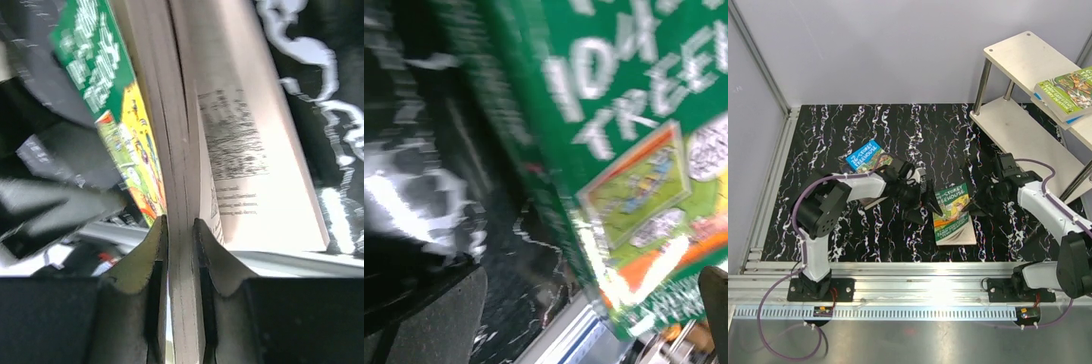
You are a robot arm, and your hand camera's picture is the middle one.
Prompt: How far apart are the jaw tips and the green cover @ (674, 154)?
Response: 6 centimeters.

